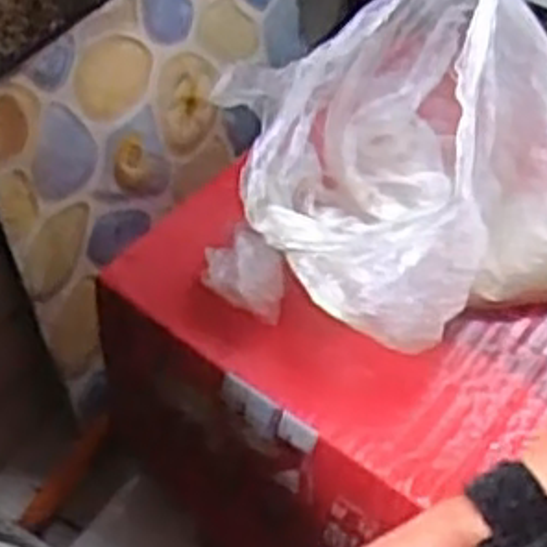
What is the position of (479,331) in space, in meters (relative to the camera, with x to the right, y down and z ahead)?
(0.116, 0.032, 0.644)

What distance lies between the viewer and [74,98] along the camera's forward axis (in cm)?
66.0

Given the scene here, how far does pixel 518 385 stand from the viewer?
24.48 inches

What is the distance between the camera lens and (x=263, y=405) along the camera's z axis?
60.3 centimetres

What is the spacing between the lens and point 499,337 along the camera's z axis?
0.644m

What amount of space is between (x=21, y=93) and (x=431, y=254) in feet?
0.777

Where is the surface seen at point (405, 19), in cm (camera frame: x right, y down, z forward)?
(7.4, -14.2, 62.5)

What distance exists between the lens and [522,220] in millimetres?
633

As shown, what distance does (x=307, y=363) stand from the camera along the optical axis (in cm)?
61.3

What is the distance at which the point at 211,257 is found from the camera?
2.022 feet

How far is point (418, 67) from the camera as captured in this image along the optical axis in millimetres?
646

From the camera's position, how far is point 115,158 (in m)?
0.701

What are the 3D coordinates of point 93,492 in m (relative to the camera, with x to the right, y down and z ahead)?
(-0.116, 0.140, 0.768)

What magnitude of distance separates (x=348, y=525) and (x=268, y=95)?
0.743ft

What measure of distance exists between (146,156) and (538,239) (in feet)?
0.834

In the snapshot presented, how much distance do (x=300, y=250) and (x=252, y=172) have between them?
0.048m

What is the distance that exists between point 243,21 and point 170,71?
6.7 centimetres

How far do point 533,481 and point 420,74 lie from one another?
1.094 feet
